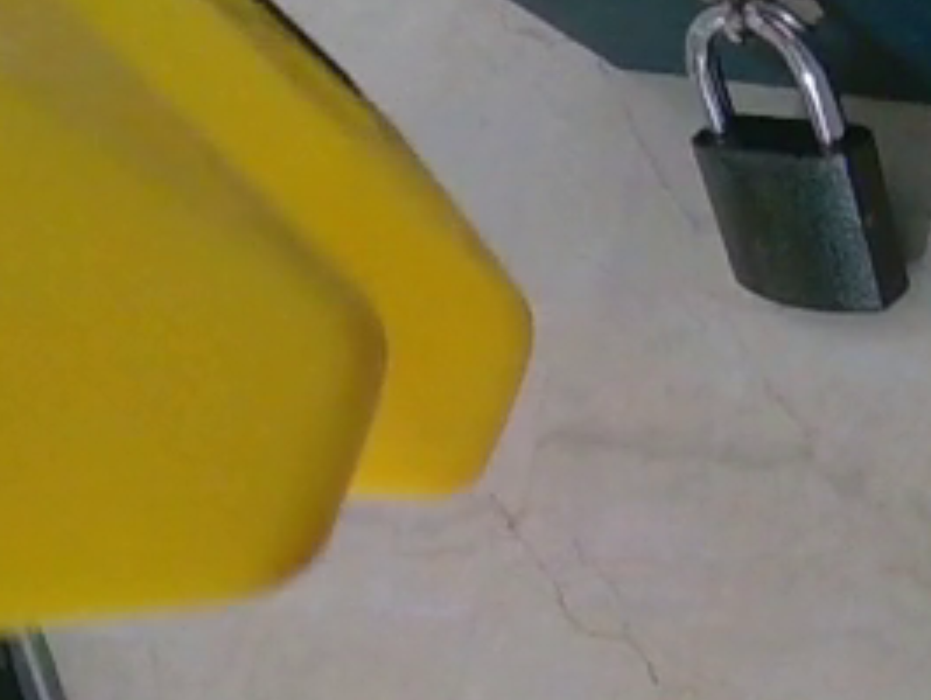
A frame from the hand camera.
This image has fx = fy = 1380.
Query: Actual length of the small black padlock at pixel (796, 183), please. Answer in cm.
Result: roughly 4.9 centimeters
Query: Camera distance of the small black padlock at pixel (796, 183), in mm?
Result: roughly 205 millimeters
